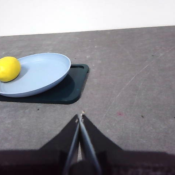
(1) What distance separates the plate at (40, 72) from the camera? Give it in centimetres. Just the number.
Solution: 43.1
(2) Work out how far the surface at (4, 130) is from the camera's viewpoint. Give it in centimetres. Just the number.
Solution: 28.8
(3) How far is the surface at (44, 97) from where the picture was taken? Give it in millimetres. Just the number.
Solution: 347
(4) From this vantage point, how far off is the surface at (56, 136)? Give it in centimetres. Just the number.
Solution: 9.3
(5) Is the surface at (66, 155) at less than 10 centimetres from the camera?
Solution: Yes
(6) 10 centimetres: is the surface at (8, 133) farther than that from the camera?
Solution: Yes
